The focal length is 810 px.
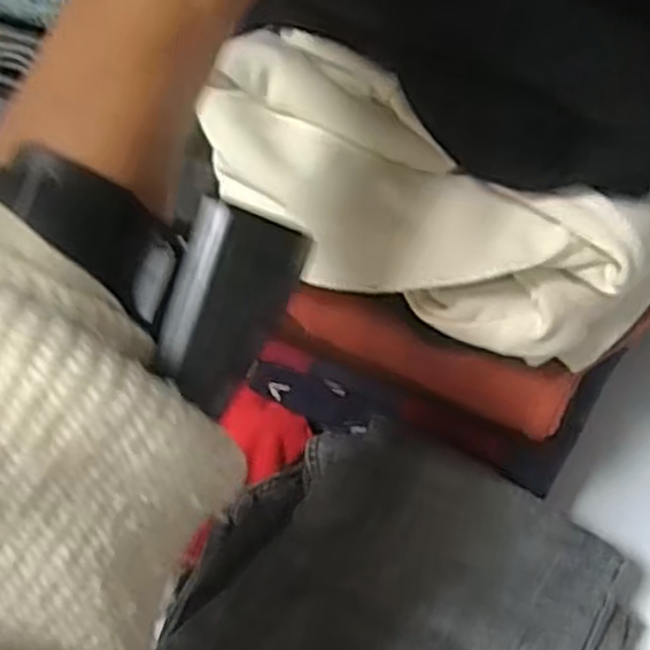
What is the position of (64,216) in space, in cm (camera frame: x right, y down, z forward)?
(-7.2, -2.8, 22.6)

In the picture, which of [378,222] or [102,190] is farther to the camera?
[378,222]

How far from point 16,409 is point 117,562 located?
0.056m

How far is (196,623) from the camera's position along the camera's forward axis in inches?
16.78

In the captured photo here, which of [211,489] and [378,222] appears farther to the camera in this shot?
[378,222]

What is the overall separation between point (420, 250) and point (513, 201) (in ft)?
0.146

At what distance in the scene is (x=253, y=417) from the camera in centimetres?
50.6

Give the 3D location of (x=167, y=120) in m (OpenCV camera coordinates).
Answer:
(-0.047, -0.058, 0.245)

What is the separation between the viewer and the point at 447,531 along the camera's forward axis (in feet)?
1.461

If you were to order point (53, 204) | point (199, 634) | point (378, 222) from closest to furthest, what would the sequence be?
point (53, 204), point (378, 222), point (199, 634)

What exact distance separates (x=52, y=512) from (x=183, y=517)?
40 millimetres

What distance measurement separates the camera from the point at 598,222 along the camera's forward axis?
0.357m

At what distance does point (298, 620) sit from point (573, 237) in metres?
0.235

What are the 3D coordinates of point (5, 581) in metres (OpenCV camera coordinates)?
(-0.084, 0.068, 0.200)

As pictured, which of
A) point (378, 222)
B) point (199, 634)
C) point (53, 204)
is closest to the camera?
point (53, 204)

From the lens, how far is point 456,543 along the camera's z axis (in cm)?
44.2

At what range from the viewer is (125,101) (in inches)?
9.19

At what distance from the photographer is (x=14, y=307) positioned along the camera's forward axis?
0.639 feet

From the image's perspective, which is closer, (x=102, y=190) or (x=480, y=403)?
(x=102, y=190)

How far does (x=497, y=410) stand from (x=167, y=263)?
0.238 m

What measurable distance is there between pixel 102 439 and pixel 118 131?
0.087 metres

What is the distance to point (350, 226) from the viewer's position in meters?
0.378

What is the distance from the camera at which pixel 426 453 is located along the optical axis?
462mm
